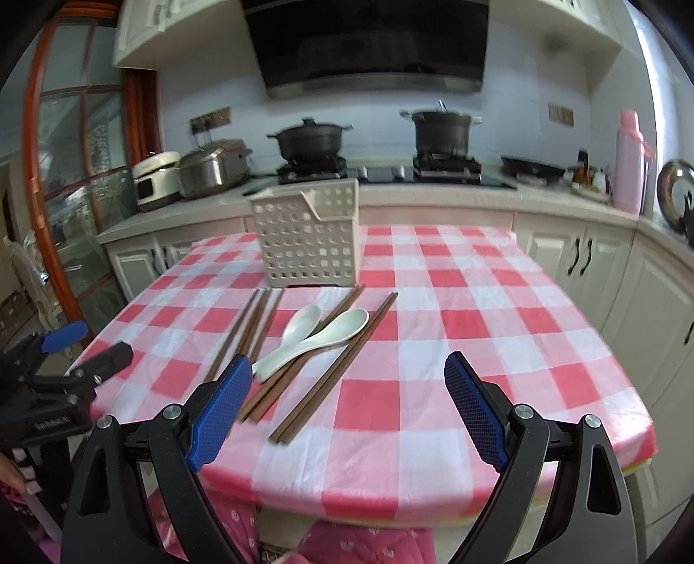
Quick one: depth of the spot at x=201, y=137, in cm? Answer: about 109.2 cm
Quick one: depth of the spot at x=198, y=309, in cm? Answer: about 38.5 cm
Quick one: depth of the spot at x=249, y=450, in cm? Answer: about 18.7 cm
Quick one: depth of the spot at x=392, y=387, in cm? Answer: about 24.1 cm
Quick one: depth of the spot at x=536, y=185, in cm? Answer: about 72.7 cm
Quick one: depth of the spot at x=225, y=92, in cm? Answer: about 96.6 cm
What is the depth value of the spot at x=416, y=511, in cm? Answer: about 14.4 cm
